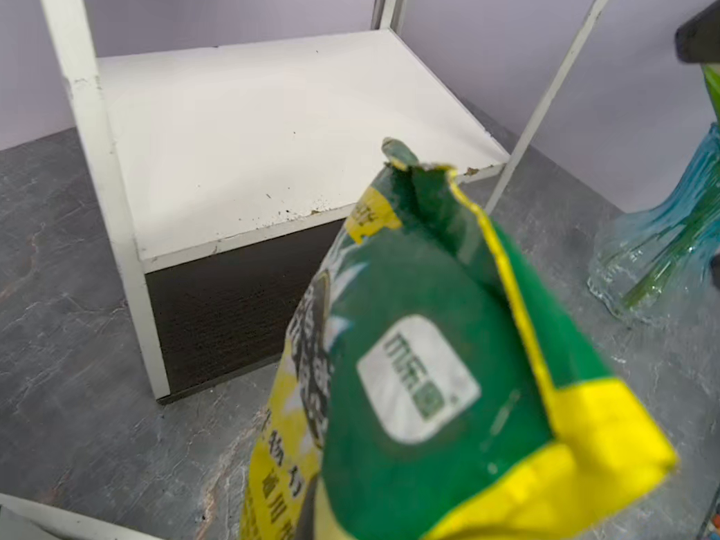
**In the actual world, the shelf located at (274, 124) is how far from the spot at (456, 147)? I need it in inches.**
approximately 5.5 inches

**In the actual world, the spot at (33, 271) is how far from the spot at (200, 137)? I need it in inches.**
approximately 9.5 inches

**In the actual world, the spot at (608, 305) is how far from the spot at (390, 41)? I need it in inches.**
approximately 14.1 inches

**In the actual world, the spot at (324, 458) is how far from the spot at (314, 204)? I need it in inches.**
approximately 9.2 inches

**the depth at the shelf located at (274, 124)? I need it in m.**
approximately 0.335 meters

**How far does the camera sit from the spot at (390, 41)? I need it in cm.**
approximately 43.9 centimeters

